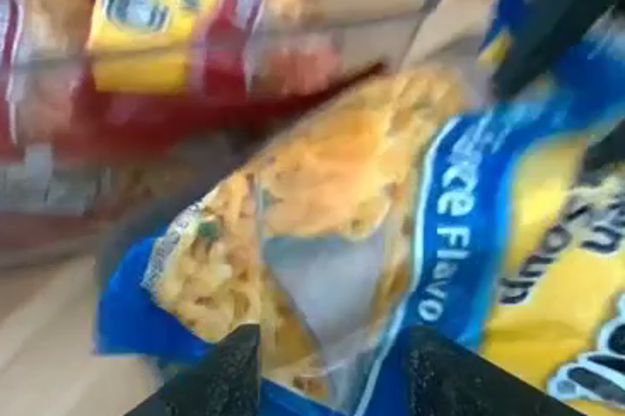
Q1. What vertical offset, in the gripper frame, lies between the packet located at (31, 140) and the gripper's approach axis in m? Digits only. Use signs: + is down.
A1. -0.027

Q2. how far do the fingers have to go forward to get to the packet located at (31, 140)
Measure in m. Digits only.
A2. 0.086

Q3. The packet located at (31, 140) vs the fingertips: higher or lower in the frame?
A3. Higher.

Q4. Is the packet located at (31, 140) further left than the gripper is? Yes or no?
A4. Yes.

